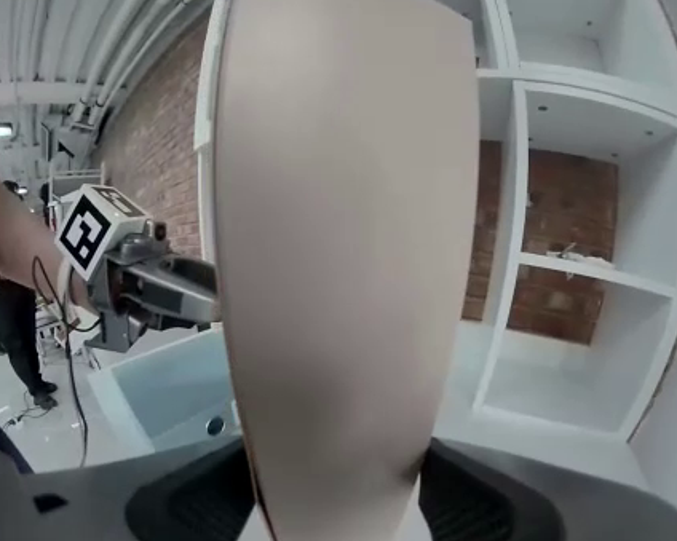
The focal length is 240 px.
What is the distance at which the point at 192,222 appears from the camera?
3.980ft

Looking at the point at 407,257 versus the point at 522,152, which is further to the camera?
the point at 522,152

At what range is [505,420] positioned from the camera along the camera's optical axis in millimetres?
291

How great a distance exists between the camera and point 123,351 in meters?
0.19

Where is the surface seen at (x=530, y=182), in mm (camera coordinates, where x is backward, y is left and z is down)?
(-494, -457, -231)

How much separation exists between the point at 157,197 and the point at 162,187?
0.347 feet

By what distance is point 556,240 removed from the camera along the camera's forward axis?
1.554 ft

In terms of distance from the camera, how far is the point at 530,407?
0.30m

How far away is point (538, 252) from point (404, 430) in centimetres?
64.7

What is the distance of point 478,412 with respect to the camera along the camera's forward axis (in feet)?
1.04

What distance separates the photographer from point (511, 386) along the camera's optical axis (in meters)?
0.36

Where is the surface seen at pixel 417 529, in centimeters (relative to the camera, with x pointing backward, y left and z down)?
(-14.5, -8.0, 24.7)

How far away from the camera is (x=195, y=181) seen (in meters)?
1.16

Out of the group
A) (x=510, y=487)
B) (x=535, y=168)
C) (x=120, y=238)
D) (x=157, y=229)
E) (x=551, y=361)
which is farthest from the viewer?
(x=535, y=168)

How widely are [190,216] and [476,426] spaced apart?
1.49m

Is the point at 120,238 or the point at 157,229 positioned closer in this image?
the point at 120,238

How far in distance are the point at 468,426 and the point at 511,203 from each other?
0.34 meters

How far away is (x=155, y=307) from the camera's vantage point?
7.15 inches

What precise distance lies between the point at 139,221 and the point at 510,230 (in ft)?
1.48

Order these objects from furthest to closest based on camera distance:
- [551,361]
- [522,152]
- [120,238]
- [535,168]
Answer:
[535,168] > [551,361] > [522,152] > [120,238]

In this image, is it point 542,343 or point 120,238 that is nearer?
point 120,238

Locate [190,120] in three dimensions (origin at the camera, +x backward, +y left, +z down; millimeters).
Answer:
(-1158, 799, -864)

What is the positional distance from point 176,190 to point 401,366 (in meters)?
1.65
